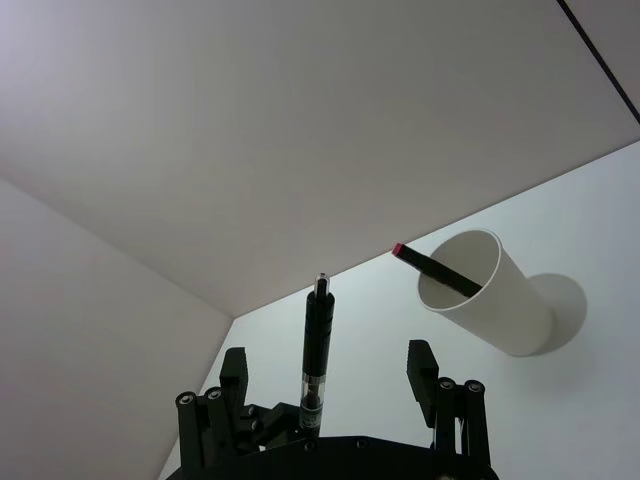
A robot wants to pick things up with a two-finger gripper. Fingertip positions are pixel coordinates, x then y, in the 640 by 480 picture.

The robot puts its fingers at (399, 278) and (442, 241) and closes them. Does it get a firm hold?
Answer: Yes

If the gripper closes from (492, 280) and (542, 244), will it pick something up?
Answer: Yes

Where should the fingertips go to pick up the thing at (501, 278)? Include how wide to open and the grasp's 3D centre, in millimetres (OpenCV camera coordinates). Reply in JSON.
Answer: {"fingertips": [[410, 274], [484, 216]], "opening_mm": 89, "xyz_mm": [123, 6, 378]}

